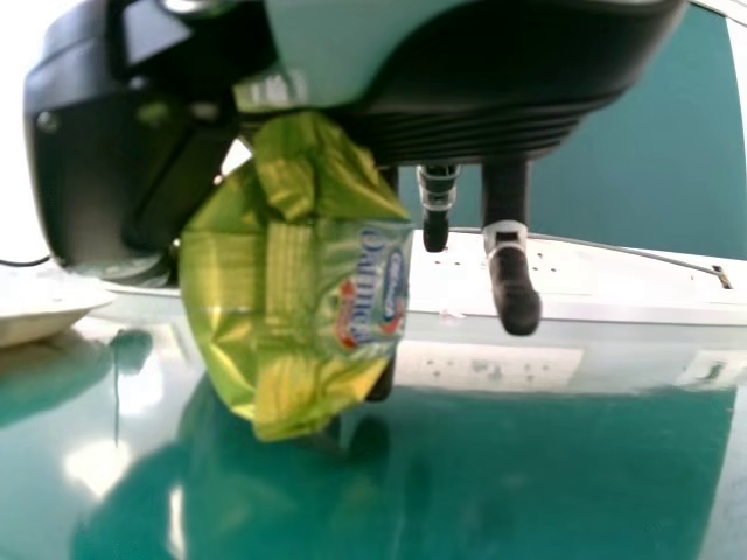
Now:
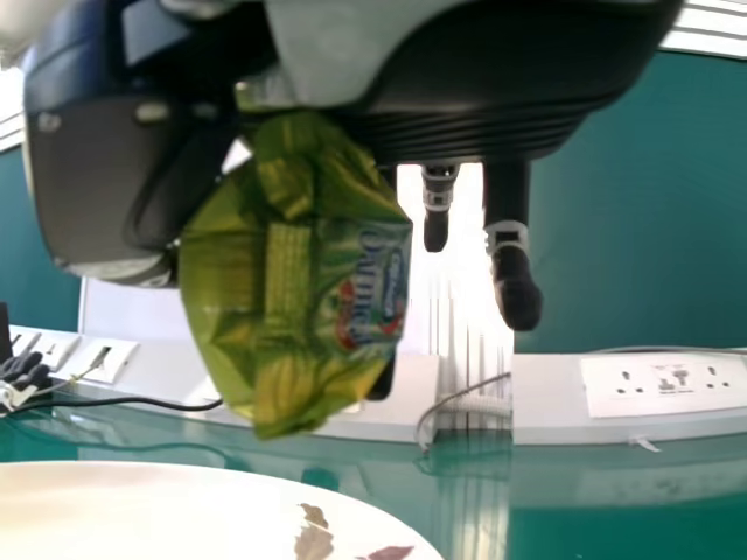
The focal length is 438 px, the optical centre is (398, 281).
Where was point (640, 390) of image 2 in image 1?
[457, 264]
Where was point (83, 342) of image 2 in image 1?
out of view
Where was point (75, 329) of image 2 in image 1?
out of view
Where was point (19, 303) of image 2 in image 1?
out of view
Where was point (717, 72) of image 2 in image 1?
out of view
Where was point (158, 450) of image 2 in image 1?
out of view
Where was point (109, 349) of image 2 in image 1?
out of view
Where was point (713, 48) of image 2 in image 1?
out of view
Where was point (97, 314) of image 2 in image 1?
out of view
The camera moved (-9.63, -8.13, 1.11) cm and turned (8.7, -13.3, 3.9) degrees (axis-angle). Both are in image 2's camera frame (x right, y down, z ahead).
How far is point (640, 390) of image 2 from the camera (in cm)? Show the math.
Same point in image 1: (457, 264)
Lens distortion: too large to triangulate
Depth ≈ 46.2 cm
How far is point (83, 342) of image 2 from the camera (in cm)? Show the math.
Same point in image 1: out of view, so can't triangulate
Depth ≈ 67.7 cm
